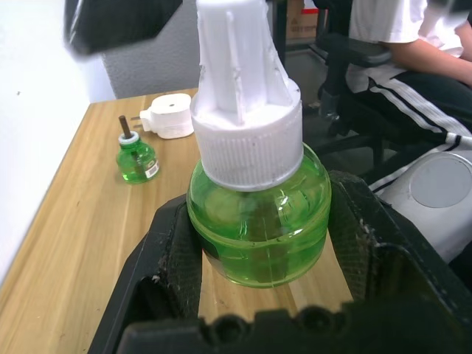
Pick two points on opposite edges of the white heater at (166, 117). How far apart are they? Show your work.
True size ≈ 6.5 cm
Endpoints: (164, 95), (168, 139)
Size in pixels = √((168 - 164)² + (139 - 95)²) = 44 px
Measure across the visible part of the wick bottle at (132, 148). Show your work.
True size ≈ 3.4 cm
Endpoints: (117, 154), (146, 143)
Size in pixels = √((146 - 117)² + (154 - 143)²) = 31 px
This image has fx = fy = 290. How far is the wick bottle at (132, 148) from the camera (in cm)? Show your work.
Depth = focal length · true size / size in pixels = 290 · 3.4 / 31 = 31.8 cm
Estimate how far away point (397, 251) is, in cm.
6.2
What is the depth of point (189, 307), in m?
0.072
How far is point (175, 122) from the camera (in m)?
0.387
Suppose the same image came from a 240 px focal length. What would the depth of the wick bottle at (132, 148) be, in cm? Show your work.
Depth = focal length · true size / size in pixels = 240 · 3.4 / 31 = 26.3 cm
